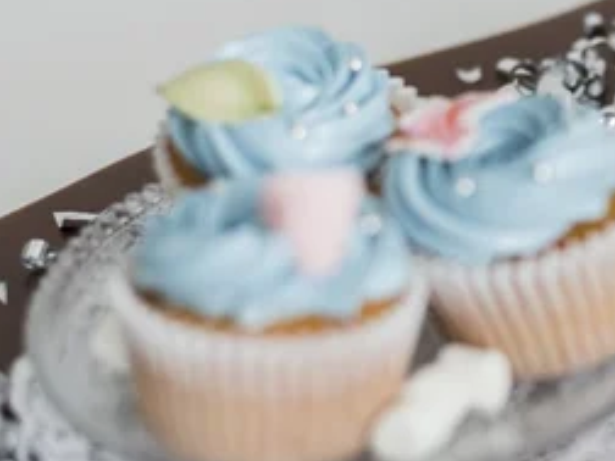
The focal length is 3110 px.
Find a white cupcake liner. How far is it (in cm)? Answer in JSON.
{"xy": [267, 384], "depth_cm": 67.5}
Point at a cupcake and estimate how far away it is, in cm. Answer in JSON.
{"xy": [269, 323], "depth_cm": 67.6}
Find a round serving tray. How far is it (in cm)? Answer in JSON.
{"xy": [133, 440], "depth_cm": 69.2}
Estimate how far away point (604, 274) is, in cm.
71.0
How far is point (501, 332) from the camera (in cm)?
71.2
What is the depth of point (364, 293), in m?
0.683
